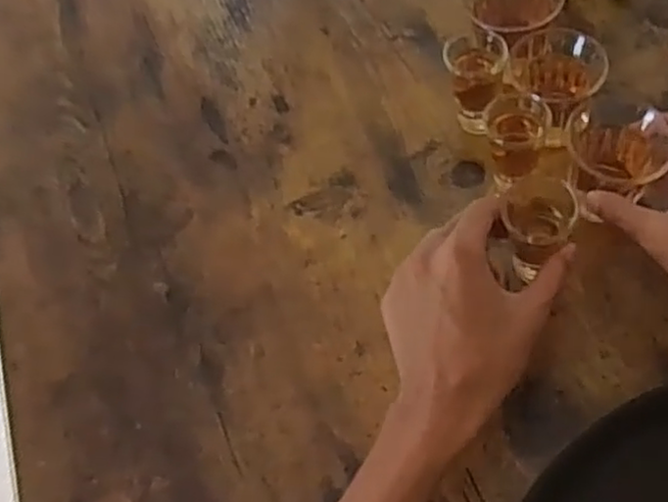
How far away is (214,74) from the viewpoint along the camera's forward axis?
2.031 feet

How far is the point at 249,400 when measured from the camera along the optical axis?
1.516ft

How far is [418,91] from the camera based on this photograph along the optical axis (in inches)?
22.14

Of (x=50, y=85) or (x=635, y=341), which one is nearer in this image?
(x=635, y=341)

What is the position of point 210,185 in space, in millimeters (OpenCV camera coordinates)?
(-87, -49, 560)

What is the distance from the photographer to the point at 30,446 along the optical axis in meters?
0.48

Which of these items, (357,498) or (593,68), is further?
(593,68)

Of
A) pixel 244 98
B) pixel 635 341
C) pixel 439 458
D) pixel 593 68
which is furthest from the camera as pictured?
pixel 244 98

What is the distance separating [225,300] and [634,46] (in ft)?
1.23

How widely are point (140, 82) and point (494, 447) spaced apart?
423mm

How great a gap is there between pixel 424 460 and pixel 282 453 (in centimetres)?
12.3

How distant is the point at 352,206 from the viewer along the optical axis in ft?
1.71

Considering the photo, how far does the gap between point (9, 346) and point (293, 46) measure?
12.32 inches

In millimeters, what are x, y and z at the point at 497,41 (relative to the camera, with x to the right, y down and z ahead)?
(115, -146, 477)

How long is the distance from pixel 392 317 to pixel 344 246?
11.9cm

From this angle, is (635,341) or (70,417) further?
(70,417)

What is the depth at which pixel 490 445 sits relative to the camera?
16.22 inches

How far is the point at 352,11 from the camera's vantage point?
61.9 cm

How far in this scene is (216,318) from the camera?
1.647 ft

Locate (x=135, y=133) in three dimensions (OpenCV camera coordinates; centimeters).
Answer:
(-15.1, -9.4, 60.5)

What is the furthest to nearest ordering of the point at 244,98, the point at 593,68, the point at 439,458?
the point at 244,98
the point at 593,68
the point at 439,458

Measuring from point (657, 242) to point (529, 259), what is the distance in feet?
0.25

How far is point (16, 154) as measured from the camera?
1.986 feet
